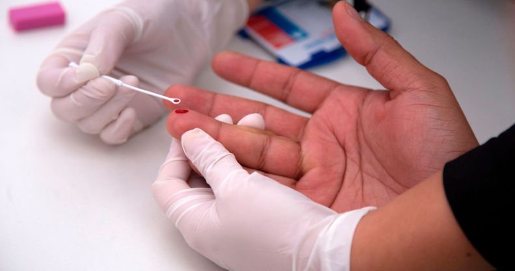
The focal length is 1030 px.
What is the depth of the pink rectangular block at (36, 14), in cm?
69.2
